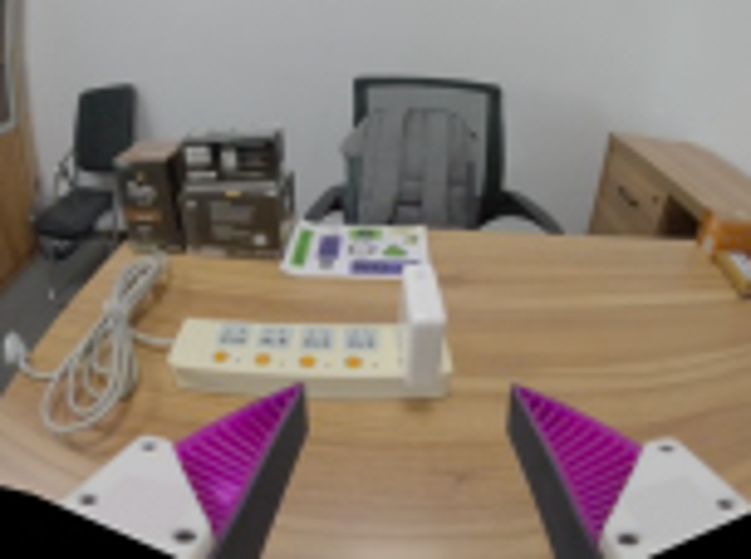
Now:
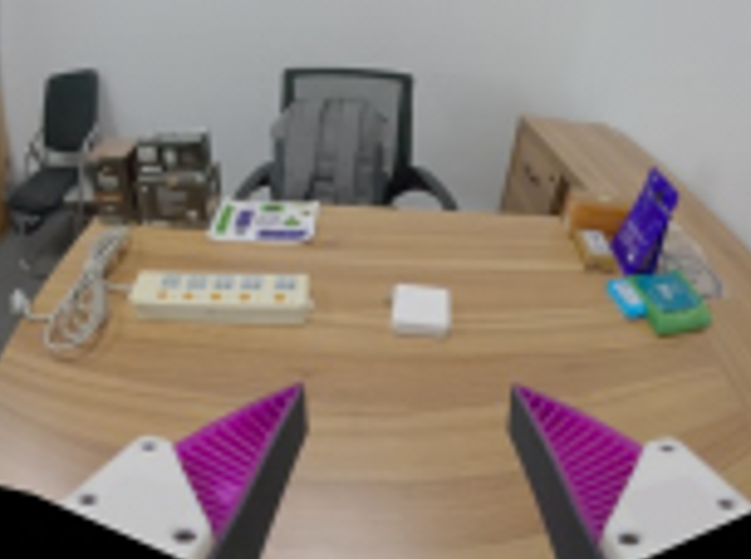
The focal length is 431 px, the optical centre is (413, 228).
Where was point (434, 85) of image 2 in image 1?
[515, 100]
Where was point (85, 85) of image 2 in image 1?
[122, 101]
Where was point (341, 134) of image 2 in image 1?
[427, 150]
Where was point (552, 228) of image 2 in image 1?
[689, 252]
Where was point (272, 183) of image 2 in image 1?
[345, 209]
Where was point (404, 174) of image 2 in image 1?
[497, 197]
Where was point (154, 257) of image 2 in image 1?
[205, 298]
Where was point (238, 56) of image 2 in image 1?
[293, 71]
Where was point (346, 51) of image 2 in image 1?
[414, 65]
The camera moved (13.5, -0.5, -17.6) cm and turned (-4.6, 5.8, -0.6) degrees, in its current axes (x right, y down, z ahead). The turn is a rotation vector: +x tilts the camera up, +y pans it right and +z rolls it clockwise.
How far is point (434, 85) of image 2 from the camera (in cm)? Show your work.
Same point in image 1: (515, 100)
Lens distortion: small
With the camera's turn undone = (515, 100) rotated by (4.6, -5.8, 0.6) degrees = (473, 65)
Disparity in x = 473 − 434 = 39 px
Pixels from centre = 473 − 413 = 60 px
Depth = (focal length × move right − pixels from centre × move ahead) / disparity = (431 × 13.5 − 60 × (-17.6)) / 39 = (5818.5 − (-1056)) / 39 = 6874.5 / 39 = 176.3 cm
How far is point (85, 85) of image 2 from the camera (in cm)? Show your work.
Same point in image 1: (122, 101)
Lens distortion: too large to triangulate
Depth by eye ≈ 143.9 cm
